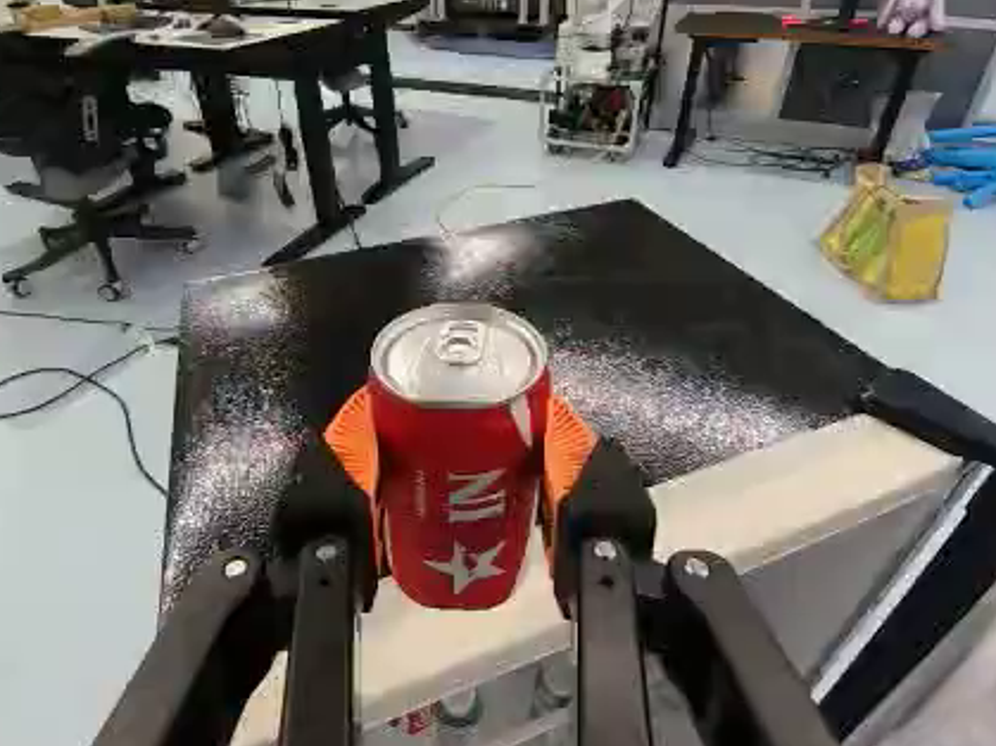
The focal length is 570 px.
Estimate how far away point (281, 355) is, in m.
0.423
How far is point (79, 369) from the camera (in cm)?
163.7
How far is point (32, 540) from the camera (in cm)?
118.5
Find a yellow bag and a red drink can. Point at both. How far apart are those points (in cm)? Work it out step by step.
Yellow bag: at (890, 234), depth ≈ 183.6 cm
Red drink can: at (462, 502), depth ≈ 17.5 cm
Gap across the image ≈ 143.9 cm
Depth gap = 183.6 − 17.5 = 166.1 cm
Straight-line distance = √(gap across the image² + depth gap²) = √(143.9² + 166.1²) = 219.8 cm
